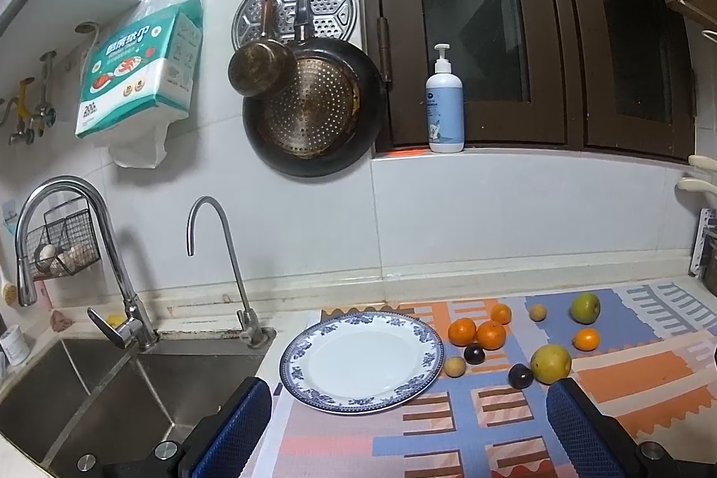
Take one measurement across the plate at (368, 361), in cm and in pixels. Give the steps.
True size ≈ 21.4 cm
Edges: (281, 380), (443, 345)
Apparent size = √((443 − 281)² + (380 − 345)²) = 166 px
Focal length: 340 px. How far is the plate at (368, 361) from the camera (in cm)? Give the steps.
Depth = focal length × true size ÷ apparent size = 340 × 21.4 ÷ 166 = 43.8 cm
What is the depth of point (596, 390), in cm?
34.1
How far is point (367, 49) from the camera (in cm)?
46.5
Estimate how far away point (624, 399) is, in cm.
31.8
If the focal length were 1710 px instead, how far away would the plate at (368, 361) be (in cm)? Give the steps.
Depth = focal length × true size ÷ apparent size = 1710 × 21.4 ÷ 166 = 220.4 cm
